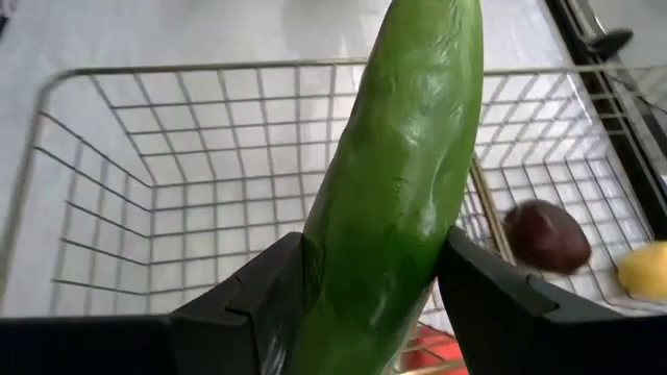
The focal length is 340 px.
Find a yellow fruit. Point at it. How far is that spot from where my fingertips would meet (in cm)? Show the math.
Where the fingertips would meet: pixel (370, 246), depth: about 10.9 cm
Yellow fruit: pixel (642, 267), depth: about 33.0 cm
Ahead = object depth - fingertip depth = 33.0 - 10.9 = 22.1 cm
Right of the fingertips: about 29.1 cm
Down from the fingertips: about 5.9 cm
Straight-line distance = sqrt(ahead^2 + right^2 + down^2) = sqrt(22.1^2 + 29.1^2 + 5.9^2) = 37.0 cm
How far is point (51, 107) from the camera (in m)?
0.37
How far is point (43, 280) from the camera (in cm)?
29.5
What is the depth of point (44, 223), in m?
0.32
